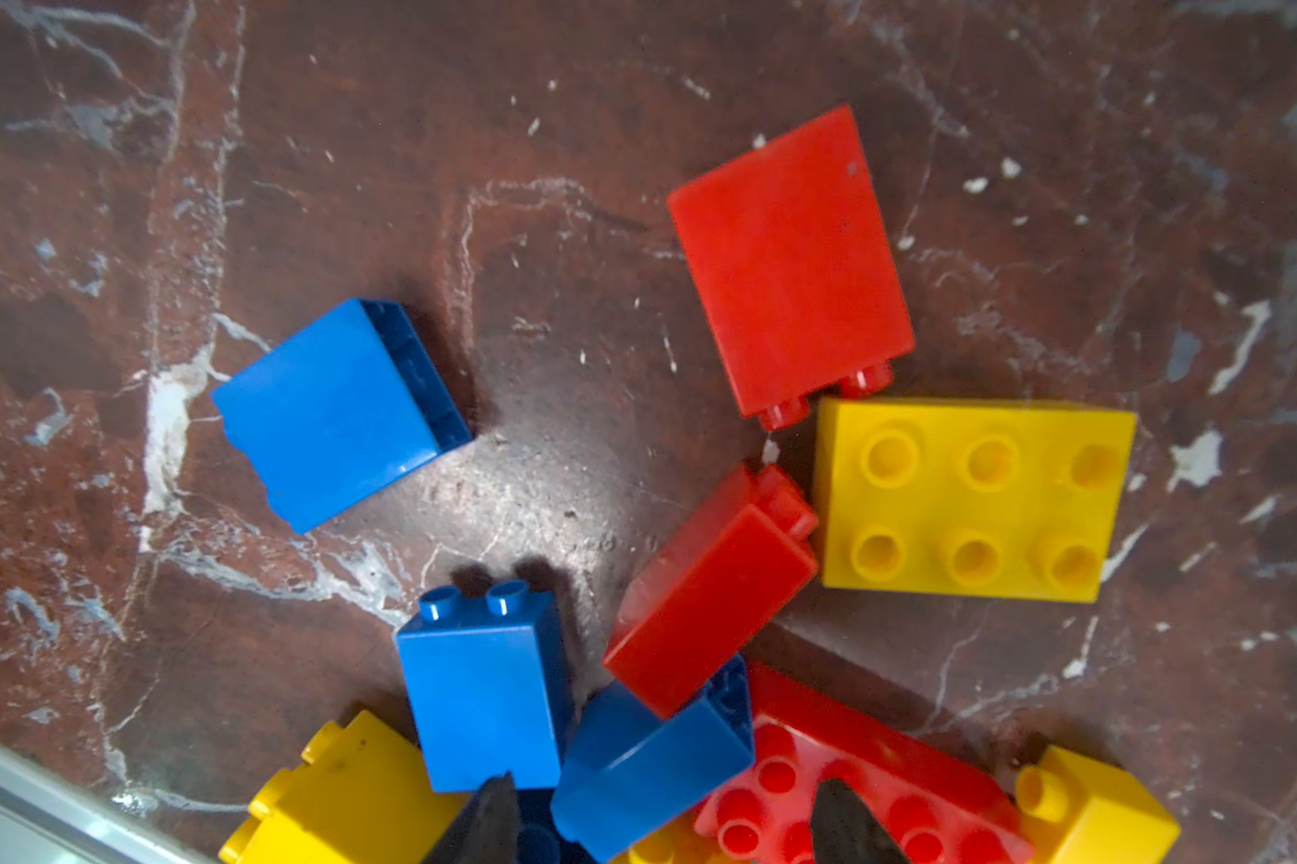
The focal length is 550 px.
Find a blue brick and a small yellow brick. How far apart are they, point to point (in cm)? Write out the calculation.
Blue brick: at (339, 413), depth ~ 10.8 cm
Small yellow brick: at (965, 498), depth ~ 9.5 cm
Difference across the image ~ 11.7 cm
Depth difference = 10.8 - 9.5 = 1.3 cm
Total distance = sqrt(difference across the image**2 + depth difference**2) = sqrt(11.7**2 + 1.3**2) = 11.8 cm
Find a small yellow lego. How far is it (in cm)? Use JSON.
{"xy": [349, 819], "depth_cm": 12.1}
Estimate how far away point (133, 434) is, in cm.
13.2
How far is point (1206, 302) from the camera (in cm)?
10.2
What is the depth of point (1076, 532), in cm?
9.5
